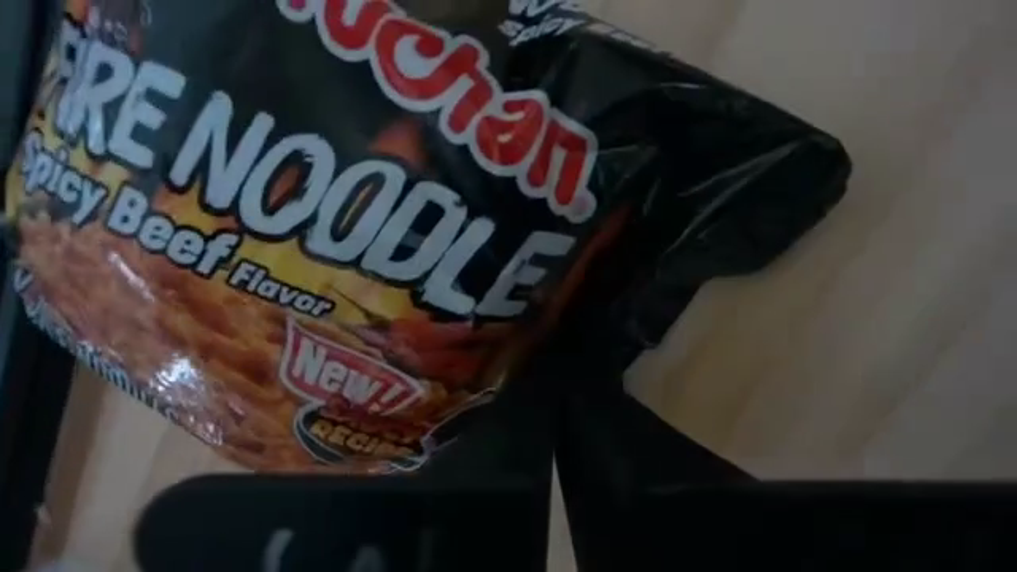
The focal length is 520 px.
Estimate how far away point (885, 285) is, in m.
0.071
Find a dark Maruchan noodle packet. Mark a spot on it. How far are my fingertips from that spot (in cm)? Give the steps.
Where the fingertips would meet: at (559, 381), depth ≈ 11.0 cm
Dark Maruchan noodle packet: at (334, 183), depth ≈ 7.5 cm
Forward = object depth − fingertip depth = 7.5 − 11.0 = -3.5 cm
Right of the fingertips ≈ -3.6 cm
Down from the fingertips ≈ -3.5 cm
Total distance = √(forward² + right² + down²) = √((-3.5)² + (-3.6)² + (-3.5)²) = 6.1 cm
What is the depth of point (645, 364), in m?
0.087
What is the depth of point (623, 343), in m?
0.087
